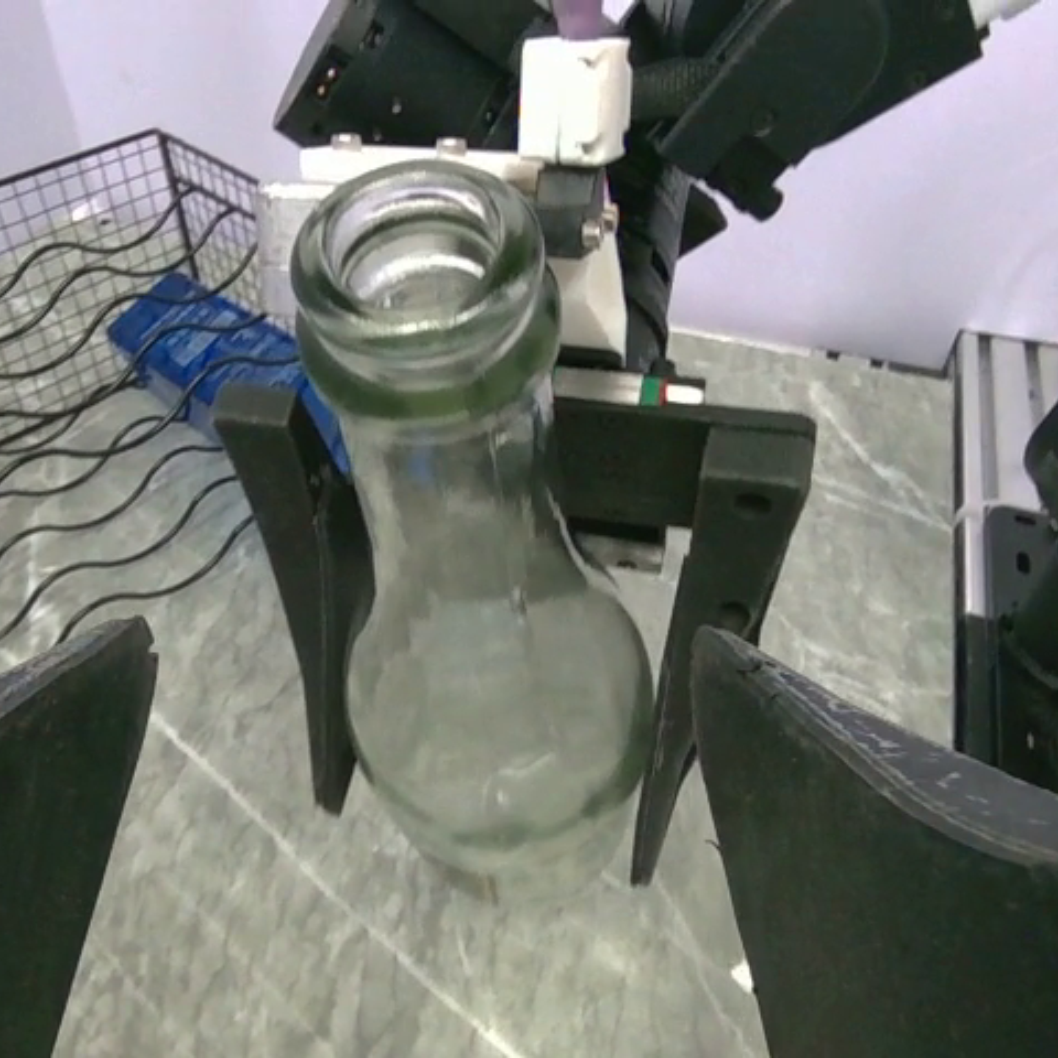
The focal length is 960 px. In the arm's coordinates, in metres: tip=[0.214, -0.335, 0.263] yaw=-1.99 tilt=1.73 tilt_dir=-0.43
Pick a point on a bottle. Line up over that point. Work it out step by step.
Bottle: pixel (503, 704)
Where the gripper would land: (419, 646)
Error right in the image: about 0.014 m
Error up in the image: about 0.023 m, after correcting for the viewing angle (in raw pixels, the point is below the landing spot)
Image right, in the arm's axes = (cos(yaw), sin(yaw)) = (cos(-1.99), sin(-1.99)) = (-0.407, -0.913)
Image up, in the arm's axes = (-sin(yaw), cos(yaw)) = (0.913, -0.407)
Move = error right * image right + error up * image up = 0.014 * (-0.407, -0.913) + 0.023 * (0.913, -0.407) = (0.015, -0.022) m
New position = tip + move = (0.214, -0.335) + (0.015, -0.022) = (0.229, -0.357) m
Length of the move = sqrt(0.015^2 + (-0.022)^2) = 0.027 m
Already lined up (within 0.02 m)? 0.027 >= 0.02, so no
